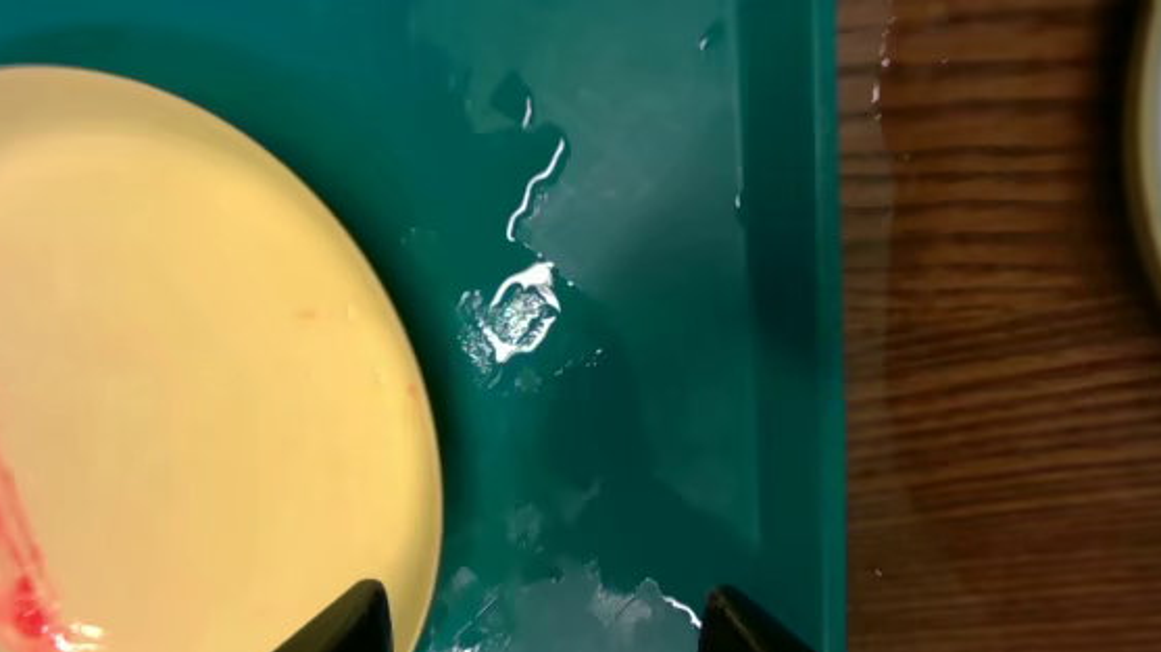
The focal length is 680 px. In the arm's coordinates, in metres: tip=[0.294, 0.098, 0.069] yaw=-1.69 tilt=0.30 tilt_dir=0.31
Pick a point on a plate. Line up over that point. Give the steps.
Plate: at (161, 471)
Where the gripper would land: (580, 471)
Error right in the picture: about -0.112 m
Error up in the picture: about -0.005 m
Picture right, in the arm's axes = (cos(yaw), sin(yaw)) = (cos(-1.69), sin(-1.69)) = (-0.119, -0.993)
Picture up, in the arm's axes = (-sin(yaw), cos(yaw)) = (0.993, -0.119)
Move = error right * picture right + error up * picture up = -0.112 * (-0.119, -0.993) + (-0.005) * (0.993, -0.119) = (0.008, 0.112) m
Target = tip + move = (0.294, 0.098) + (0.008, 0.112) = (0.302, 0.210) m
Length of the move = sqrt(0.008^2 + 0.112^2) = 0.112 m
Lined up before the move (within 0.02 m)? 0.112 >= 0.02, so no
